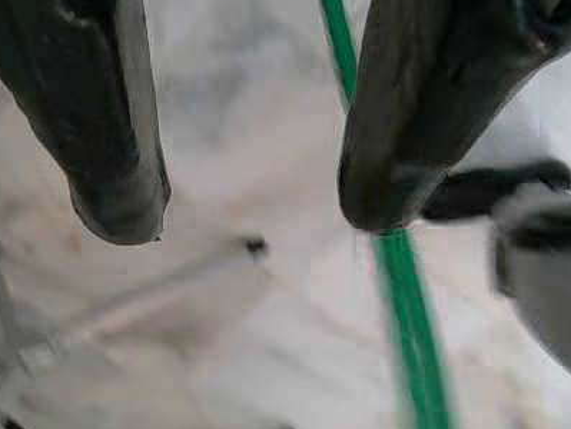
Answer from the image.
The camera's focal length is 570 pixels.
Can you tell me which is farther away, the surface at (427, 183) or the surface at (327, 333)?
The surface at (327, 333)
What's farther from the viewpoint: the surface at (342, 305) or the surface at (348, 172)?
The surface at (342, 305)
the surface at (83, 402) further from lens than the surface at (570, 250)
Yes
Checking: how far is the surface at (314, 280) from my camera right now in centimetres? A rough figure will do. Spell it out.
Eighty-five centimetres
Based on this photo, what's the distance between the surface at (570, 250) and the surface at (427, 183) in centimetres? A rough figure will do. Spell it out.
Thirty-two centimetres
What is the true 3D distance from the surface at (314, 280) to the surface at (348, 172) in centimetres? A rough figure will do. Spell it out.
Seventy-six centimetres
